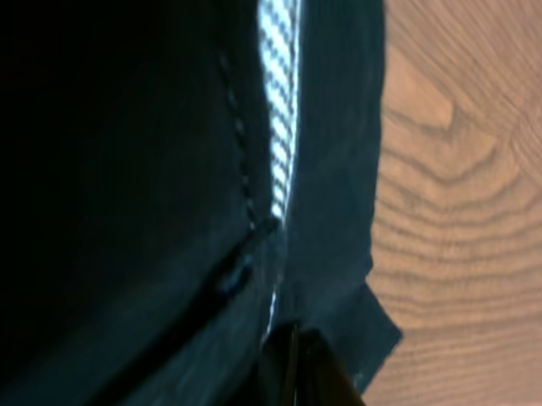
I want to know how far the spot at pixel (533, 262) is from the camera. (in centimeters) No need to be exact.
21 cm from the camera.
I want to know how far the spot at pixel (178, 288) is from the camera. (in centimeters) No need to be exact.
That's 9 cm.
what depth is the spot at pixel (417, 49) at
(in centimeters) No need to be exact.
Close to 12 cm.
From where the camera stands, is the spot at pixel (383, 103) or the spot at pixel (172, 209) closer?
It looks like the spot at pixel (172, 209) is nearer.
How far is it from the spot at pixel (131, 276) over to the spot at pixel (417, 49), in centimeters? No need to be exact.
Around 10 cm.
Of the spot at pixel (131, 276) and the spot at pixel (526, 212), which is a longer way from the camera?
The more distant is the spot at pixel (526, 212).
